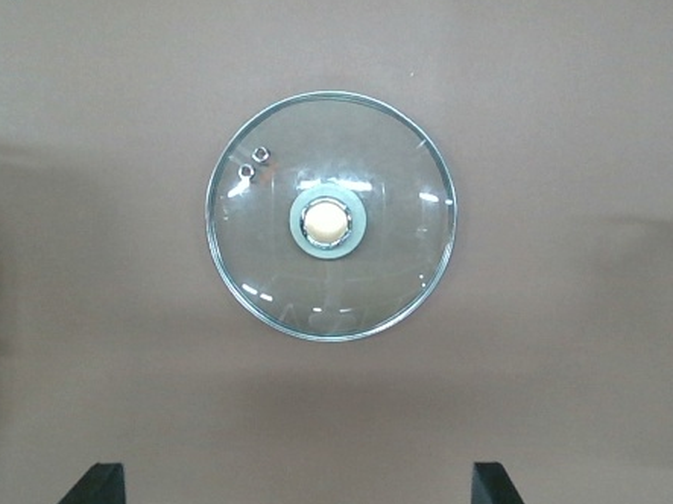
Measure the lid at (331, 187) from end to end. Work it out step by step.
Actual size ≈ 24.0 cm
Edge pixels: (331, 91), (331, 340)
Apparent size = 340 - 91 = 249 px
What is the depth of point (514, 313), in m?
0.57
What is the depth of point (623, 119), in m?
0.55
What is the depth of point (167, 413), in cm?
59.3
